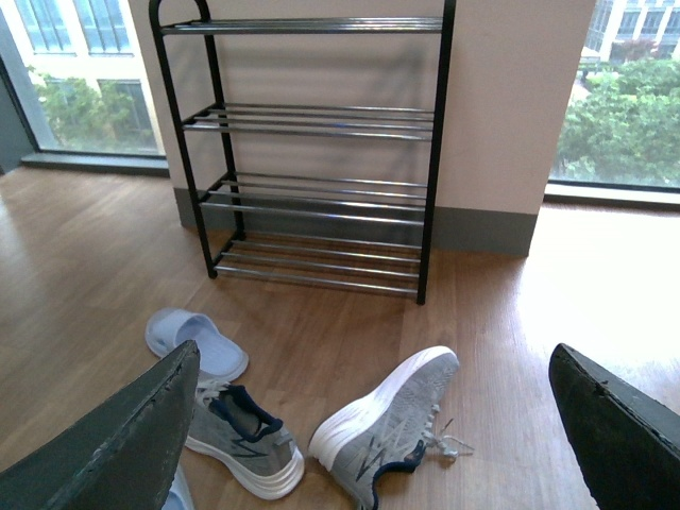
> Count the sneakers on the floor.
There are two sneakers on the floor.
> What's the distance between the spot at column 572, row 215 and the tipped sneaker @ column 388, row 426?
0.999 m.
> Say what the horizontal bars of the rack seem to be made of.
shiny metal
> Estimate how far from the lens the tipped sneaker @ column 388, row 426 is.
0.623 m.
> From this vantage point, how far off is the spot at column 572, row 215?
1.288 m.
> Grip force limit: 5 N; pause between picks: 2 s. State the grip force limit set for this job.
5 N
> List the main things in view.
A rack, a pair of sneakers, a pair of slippers, windows, a wall, a wood-look floor and two dark gripper fingers are in view.
